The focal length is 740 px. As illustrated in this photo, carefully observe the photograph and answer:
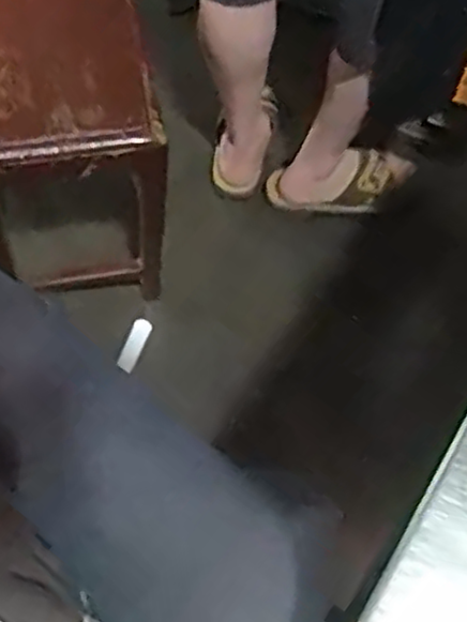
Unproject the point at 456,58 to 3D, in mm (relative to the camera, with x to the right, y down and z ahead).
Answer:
(340, -392, 1235)

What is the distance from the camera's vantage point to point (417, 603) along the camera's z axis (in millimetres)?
354

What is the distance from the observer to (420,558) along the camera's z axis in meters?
0.365

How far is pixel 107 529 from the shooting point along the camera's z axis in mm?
374

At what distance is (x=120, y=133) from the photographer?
2.859 ft

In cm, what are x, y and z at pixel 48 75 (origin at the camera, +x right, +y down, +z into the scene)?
(-22.8, -28.6, 89.2)

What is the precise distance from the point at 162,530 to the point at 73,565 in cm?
5.0

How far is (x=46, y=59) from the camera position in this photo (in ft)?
2.971

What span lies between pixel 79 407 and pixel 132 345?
3.21 inches

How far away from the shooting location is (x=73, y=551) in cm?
37.2

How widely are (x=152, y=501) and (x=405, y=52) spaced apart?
43.61 inches

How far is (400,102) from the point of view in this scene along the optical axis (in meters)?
1.378

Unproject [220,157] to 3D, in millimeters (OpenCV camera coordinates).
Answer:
(-30, -265, 1313)

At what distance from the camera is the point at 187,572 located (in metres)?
0.367

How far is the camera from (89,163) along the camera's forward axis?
0.907 meters
